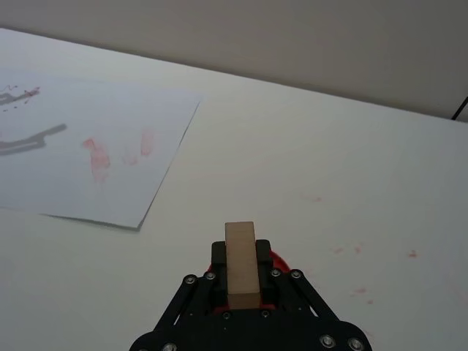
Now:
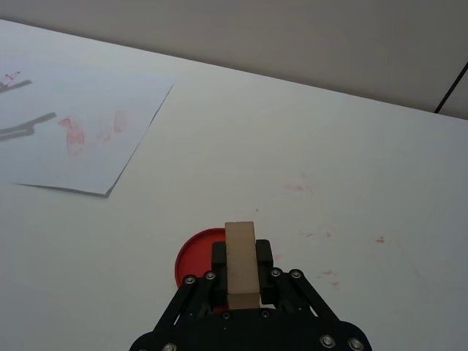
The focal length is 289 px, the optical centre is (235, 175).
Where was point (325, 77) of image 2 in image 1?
[339, 85]
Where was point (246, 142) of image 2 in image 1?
[264, 152]
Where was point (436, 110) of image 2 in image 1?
[453, 117]
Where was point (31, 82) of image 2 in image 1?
[39, 92]
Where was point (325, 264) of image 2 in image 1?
[357, 281]
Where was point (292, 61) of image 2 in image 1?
[306, 69]
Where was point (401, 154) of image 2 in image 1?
[422, 163]
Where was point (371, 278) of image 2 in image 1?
[407, 295]
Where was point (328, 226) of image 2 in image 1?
[356, 240]
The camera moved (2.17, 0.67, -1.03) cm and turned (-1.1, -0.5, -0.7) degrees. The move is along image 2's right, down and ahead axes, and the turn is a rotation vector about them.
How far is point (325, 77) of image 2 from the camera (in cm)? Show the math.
In image 1: (339, 85)
Lens distortion: small
Corrected for the turn = (339, 85) rotated by (1.1, 0.5, 0.7) degrees = (344, 80)
Shift in x = 344 - 325 = 19 px
Pixels from centre = 344 - 235 = 109 px
Depth = (focal length · move right - pixels from centre · move ahead) / shift = (289 · 2.17 - 109 · (-1.03)) / 19 = (627.13 - (-112.27)) / 19 = 739.4 / 19 = 38.9 cm
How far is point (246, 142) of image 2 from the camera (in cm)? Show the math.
In image 1: (264, 152)
Lens distortion: small
Corrected for the turn = (264, 152) rotated by (1.1, 0.5, 0.7) degrees = (267, 147)
Shift in x = 267 - 246 = 21 px
Pixels from centre = 267 - 235 = 32 px
Depth = (focal length · move right - pixels from centre · move ahead) / shift = (289 · 2.17 - 32 · (-1.03)) / 21 = (627.13 - (-32.96)) / 21 = 660.09 / 21 = 31.4 cm
